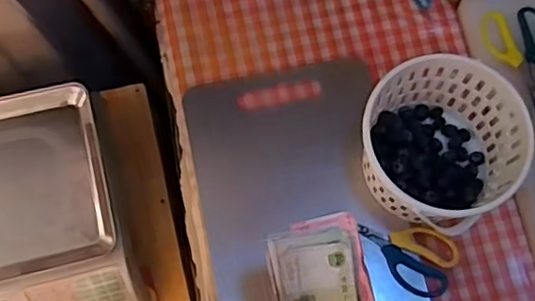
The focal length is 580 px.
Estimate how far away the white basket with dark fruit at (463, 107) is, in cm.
66.5
